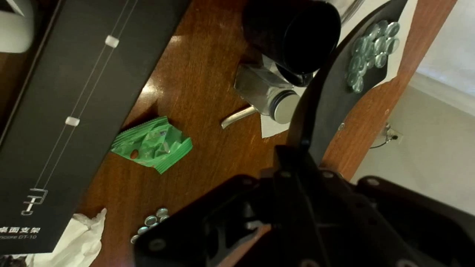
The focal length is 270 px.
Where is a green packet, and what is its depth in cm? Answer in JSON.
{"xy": [152, 144], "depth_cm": 36.3}
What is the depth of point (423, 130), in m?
1.813
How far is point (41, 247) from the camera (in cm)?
31.4
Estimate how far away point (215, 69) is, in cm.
37.4
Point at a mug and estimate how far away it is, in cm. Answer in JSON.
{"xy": [287, 23], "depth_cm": 28.1}
